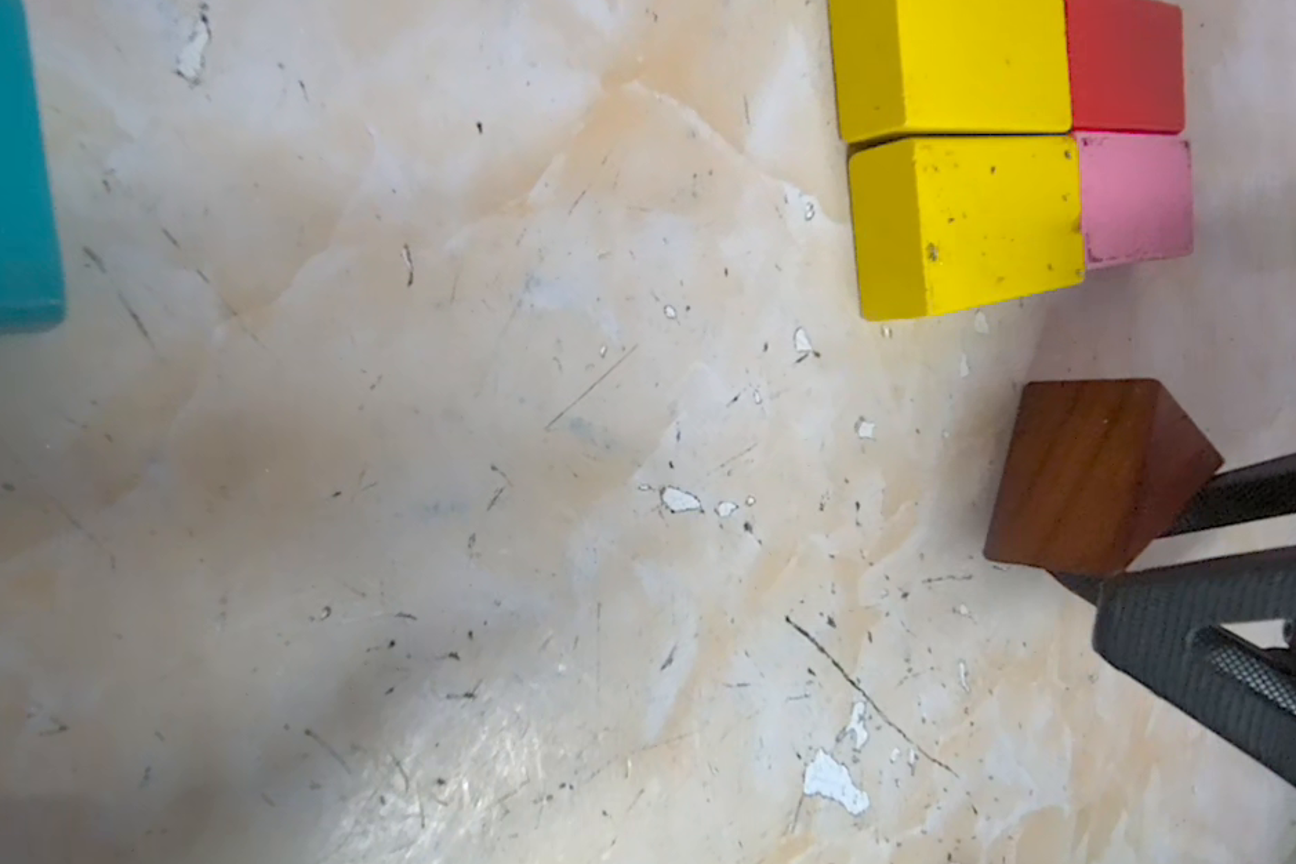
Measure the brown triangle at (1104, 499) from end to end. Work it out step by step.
Actual size ≈ 4.0 cm
Edges: (1088, 575), (1131, 378)
Apparent size = √((1131 - 1088)² + (575 - 378)²) = 202 px
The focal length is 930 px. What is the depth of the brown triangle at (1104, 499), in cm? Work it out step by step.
Depth = focal length × actual size / apparent size = 930 × 4.0 / 202 = 18.4 cm
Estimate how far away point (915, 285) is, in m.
0.168
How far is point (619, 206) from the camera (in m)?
0.141
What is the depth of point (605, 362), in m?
0.140
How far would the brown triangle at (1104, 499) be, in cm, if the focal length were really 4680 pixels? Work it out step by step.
Depth = focal length × actual size / apparent size = 4680 × 4.0 / 202 = 92.7 cm
